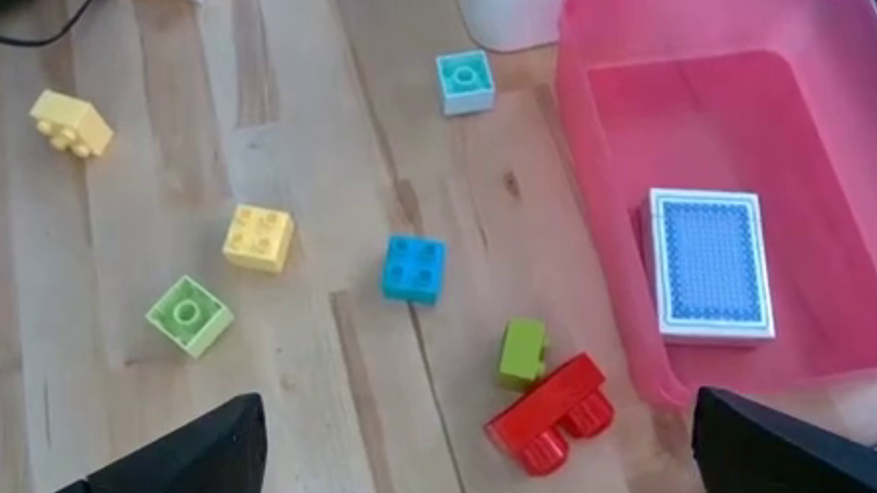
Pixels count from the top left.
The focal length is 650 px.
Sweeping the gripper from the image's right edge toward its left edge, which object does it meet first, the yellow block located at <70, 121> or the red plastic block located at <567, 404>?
the red plastic block
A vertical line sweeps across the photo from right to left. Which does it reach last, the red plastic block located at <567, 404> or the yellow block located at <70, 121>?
the yellow block
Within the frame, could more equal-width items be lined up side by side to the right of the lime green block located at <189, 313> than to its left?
yes
